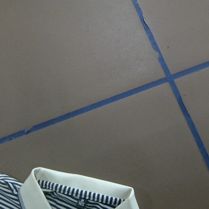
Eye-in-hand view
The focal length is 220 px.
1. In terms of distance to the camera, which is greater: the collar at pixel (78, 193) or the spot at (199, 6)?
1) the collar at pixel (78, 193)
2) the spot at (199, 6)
2)
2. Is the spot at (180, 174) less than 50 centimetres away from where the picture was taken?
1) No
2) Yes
2)
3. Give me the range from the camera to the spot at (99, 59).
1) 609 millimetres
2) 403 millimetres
2)
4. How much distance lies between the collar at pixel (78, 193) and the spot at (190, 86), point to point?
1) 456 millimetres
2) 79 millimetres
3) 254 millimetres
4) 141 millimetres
3)
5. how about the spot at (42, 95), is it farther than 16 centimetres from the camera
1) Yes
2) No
1)
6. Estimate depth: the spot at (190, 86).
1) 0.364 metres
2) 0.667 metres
1)
